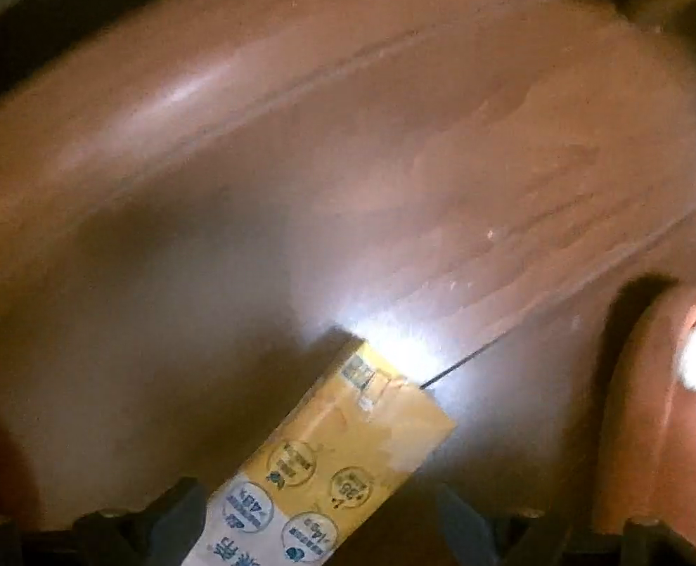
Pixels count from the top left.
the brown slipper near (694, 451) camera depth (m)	0.175
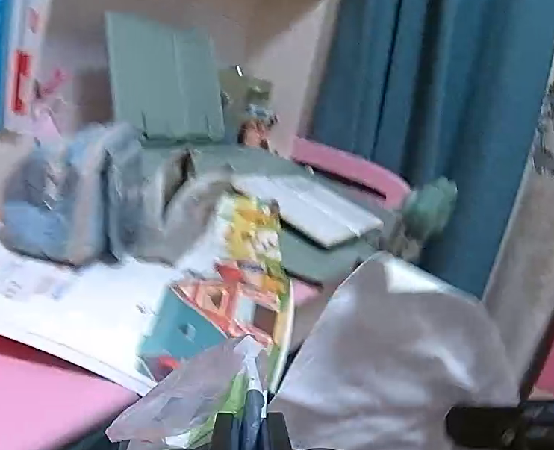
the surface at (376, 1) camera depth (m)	1.158
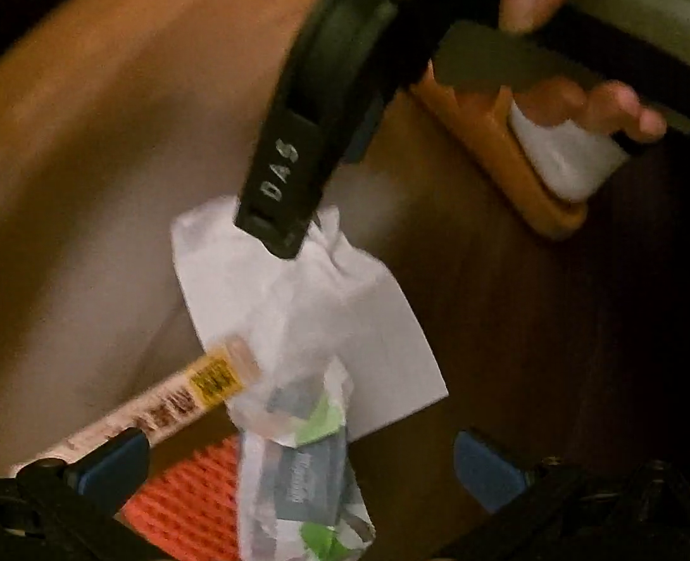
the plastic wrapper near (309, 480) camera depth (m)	0.201
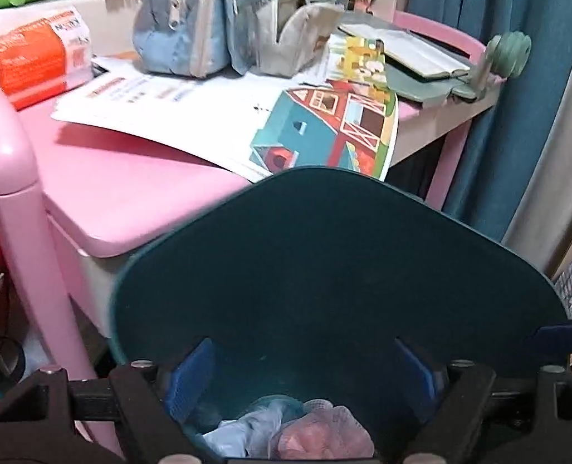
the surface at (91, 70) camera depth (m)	0.400
